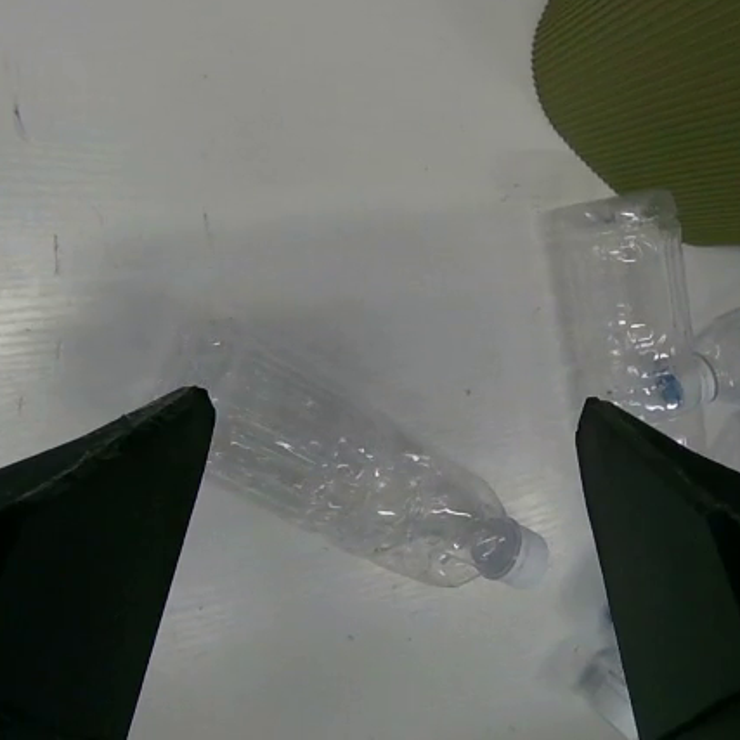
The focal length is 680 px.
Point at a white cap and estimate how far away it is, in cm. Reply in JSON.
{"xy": [529, 567], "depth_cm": 36.4}
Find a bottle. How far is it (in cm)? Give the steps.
Pixel: (312, 454)
Edges: (312, 531), (385, 417)
Size in the image = √((385 - 312)² + (531 - 417)²) = 135 px
True size ≈ 6.7 cm
Distance from the camera = focal length · true size / size in the image = 680 · 6.7 / 135 = 33.7 cm
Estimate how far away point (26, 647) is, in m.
0.083
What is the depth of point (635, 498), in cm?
10.9
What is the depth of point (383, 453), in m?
0.351
